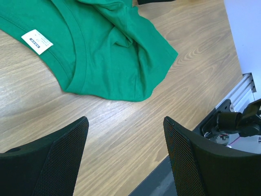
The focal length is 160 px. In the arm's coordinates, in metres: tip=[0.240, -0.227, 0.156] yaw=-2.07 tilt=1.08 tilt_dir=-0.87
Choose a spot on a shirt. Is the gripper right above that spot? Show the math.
Shirt: pixel (110, 53)
Going straight down, the gripper lands at: (79, 115)
Error right in the picture ≈ 0.055 m
Error up in the picture ≈ 0.118 m
Picture right, in the arm's axes = (cos(yaw), sin(yaw)) = (cos(-2.07), sin(-2.07)) = (-0.479, -0.878)
Picture up, in the arm's axes = (-sin(yaw), cos(yaw)) = (0.878, -0.479)
Move = error right * picture right + error up * picture up = 0.055 * (-0.479, -0.878) + 0.118 * (0.878, -0.479) = (0.077, -0.105) m
Target = tip + move = (0.240, -0.227) + (0.077, -0.105) = (0.317, -0.332) m
Length of the move = sqrt(0.077^2 + (-0.105)^2) = 0.130 m
Lined up (within 0.02 m)? 0.130 >= 0.02, so no
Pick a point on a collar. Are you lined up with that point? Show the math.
Collar: pixel (77, 49)
Going straight down, the gripper lands at: (79, 115)
Error right in the picture ≈ -0.007 m
Error up in the picture ≈ 0.113 m
Picture right, in the arm's axes = (cos(yaw), sin(yaw)) = (cos(-2.07), sin(-2.07)) = (-0.479, -0.878)
Picture up, in the arm's axes = (-sin(yaw), cos(yaw)) = (0.878, -0.479)
Move = error right * picture right + error up * picture up = -0.007 * (-0.479, -0.878) + 0.113 * (0.878, -0.479) = (0.103, -0.048) m
Target = tip + move = (0.240, -0.227) + (0.103, -0.048) = (0.343, -0.275) m
Length of the move = sqrt(0.103^2 + (-0.048)^2) = 0.114 m
Lined up (within 0.02 m)? 0.114 >= 0.02, so no
